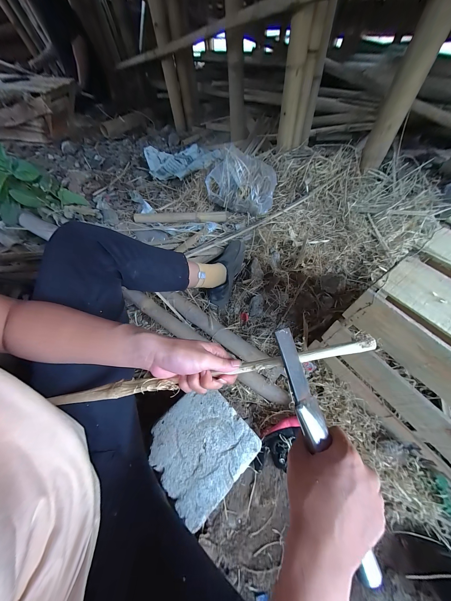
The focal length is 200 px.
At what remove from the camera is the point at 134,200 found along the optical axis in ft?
3.438

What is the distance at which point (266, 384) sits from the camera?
53.3 centimetres

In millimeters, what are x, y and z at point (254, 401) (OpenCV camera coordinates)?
(78, 274, 535)

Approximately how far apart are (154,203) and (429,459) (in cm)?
133.5

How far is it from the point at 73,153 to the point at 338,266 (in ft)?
6.018

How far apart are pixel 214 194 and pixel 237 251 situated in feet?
1.125

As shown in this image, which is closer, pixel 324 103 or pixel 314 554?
pixel 314 554

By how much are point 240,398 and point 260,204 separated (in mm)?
770

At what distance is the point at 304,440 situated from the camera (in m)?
0.250

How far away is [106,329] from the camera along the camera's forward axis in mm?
283

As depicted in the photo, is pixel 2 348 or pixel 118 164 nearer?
pixel 2 348

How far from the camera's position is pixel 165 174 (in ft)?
3.942

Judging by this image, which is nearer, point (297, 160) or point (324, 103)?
point (297, 160)

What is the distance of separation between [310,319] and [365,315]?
324 millimetres

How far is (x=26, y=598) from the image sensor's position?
0.594ft

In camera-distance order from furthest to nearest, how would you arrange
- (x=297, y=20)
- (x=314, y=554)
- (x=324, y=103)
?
(x=324, y=103) → (x=297, y=20) → (x=314, y=554)

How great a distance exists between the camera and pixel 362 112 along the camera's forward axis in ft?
3.997

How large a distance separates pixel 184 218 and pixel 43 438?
89.3 centimetres

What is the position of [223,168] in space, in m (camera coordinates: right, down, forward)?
(-0.007, -0.564, 0.844)

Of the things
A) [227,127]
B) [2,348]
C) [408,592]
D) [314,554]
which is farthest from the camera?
[227,127]

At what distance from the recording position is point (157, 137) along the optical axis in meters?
1.544

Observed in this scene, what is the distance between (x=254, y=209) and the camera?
0.877 m

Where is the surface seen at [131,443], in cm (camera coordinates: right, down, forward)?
(-16.0, 24.5, 33.9)
